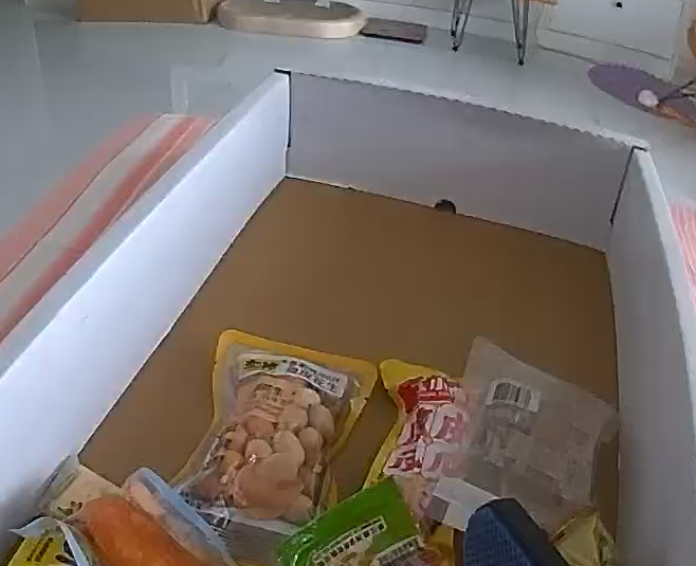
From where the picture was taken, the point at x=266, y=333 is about 381mm away.
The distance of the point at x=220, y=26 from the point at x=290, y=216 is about 2304mm.
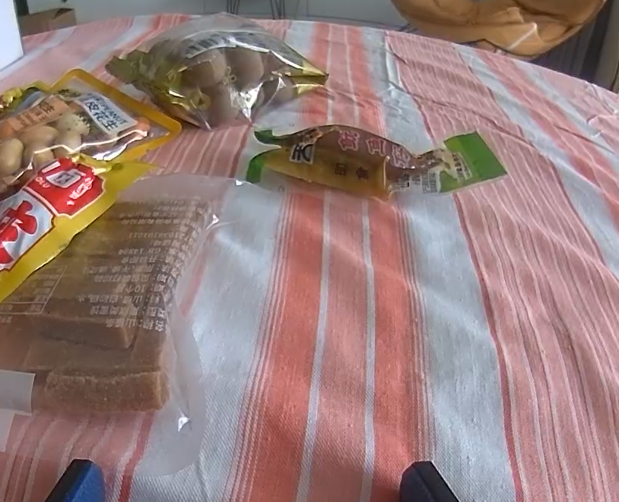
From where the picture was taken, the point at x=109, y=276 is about 133mm away.
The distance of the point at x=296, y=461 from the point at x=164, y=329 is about 52mm.
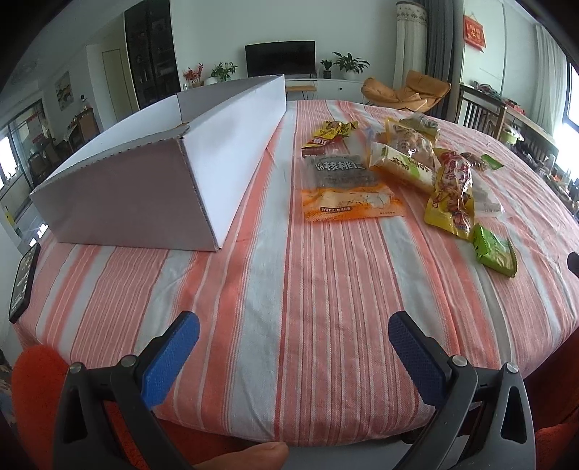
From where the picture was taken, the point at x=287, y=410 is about 104mm away.
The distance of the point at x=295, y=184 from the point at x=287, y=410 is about 221mm.
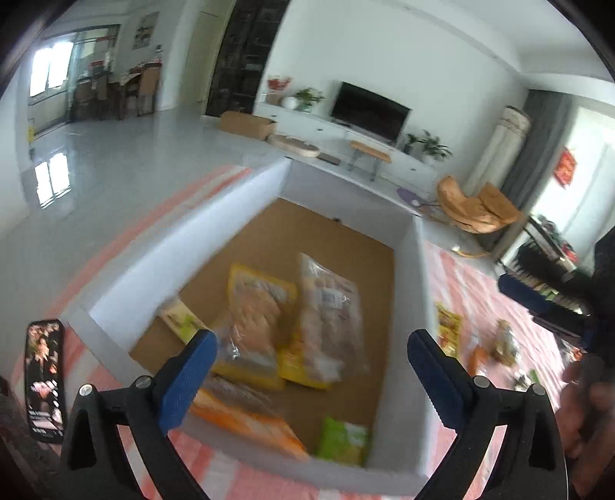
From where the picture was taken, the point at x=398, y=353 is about 262mm away.
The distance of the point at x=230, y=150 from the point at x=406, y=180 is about 1936mm.
